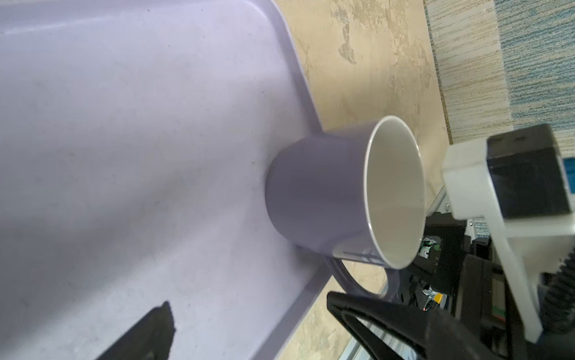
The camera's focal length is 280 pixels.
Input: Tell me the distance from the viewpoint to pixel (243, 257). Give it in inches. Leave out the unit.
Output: 7.7
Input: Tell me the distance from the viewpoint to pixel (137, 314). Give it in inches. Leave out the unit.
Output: 5.9
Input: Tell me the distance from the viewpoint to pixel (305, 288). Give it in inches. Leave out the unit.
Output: 9.2
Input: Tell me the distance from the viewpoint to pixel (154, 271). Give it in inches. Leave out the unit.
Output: 6.2
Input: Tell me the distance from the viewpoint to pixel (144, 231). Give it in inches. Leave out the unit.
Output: 6.1
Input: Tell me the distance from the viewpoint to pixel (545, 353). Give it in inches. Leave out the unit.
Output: 5.6
